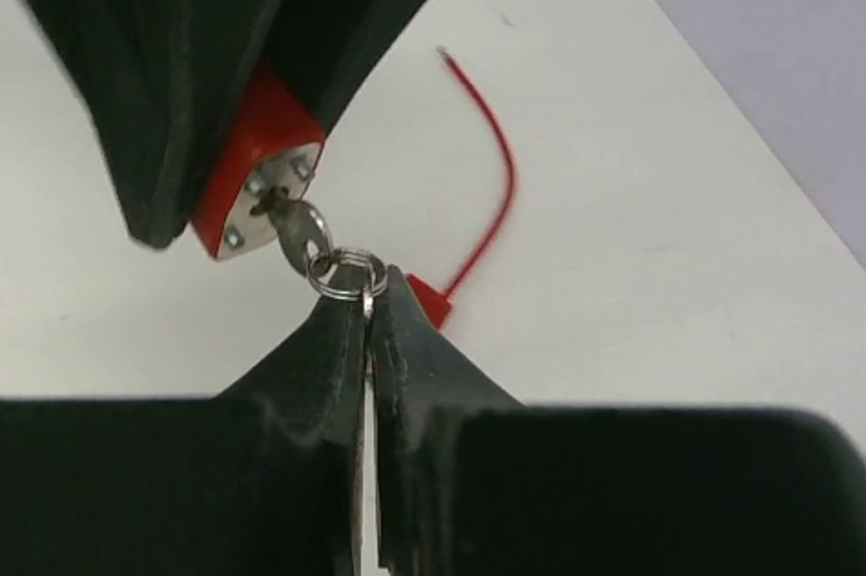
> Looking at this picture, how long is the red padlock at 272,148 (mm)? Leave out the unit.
33
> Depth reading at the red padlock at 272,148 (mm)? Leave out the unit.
121
